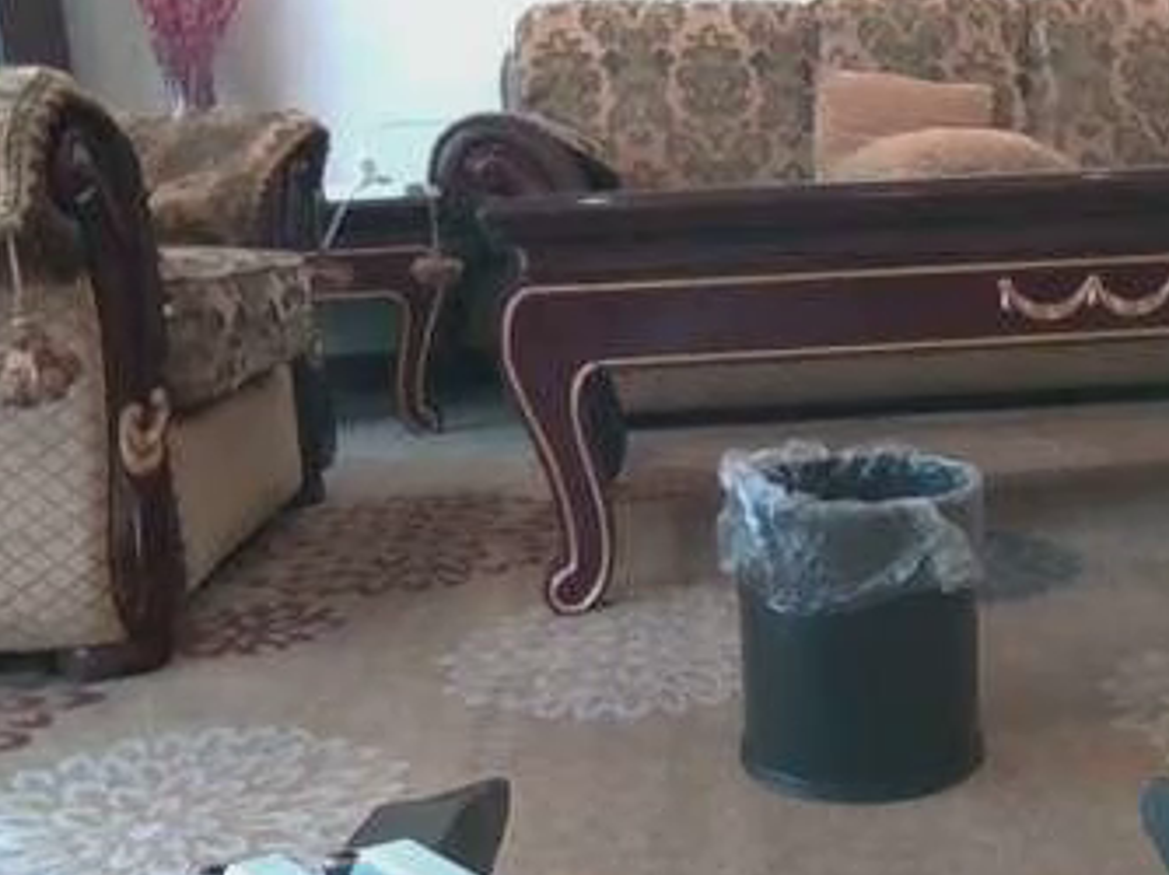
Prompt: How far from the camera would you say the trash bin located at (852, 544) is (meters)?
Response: ~1.131 m

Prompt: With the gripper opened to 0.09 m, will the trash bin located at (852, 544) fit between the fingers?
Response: No

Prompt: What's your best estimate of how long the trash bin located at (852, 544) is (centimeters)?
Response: ~32.9 cm

